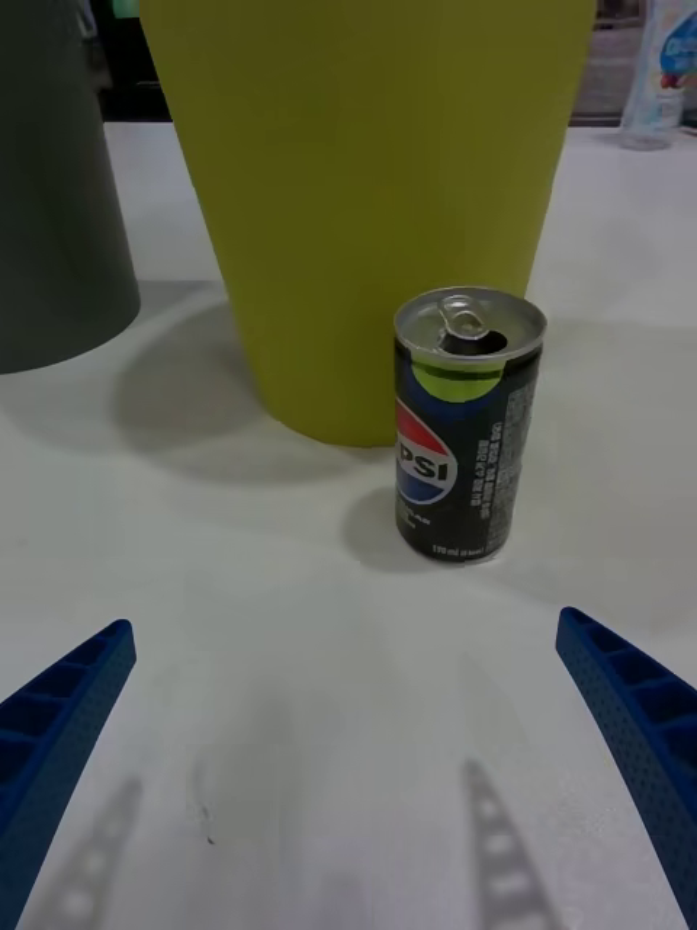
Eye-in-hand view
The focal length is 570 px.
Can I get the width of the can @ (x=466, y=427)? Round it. That'd be about 5 cm.
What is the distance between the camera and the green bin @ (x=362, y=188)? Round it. 21 cm from the camera.
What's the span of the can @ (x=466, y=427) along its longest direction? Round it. 11 cm, roughly.
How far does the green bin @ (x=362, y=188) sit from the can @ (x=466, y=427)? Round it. They're about 10 cm apart.
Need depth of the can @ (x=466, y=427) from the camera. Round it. The can @ (x=466, y=427) sits about 20 cm away.
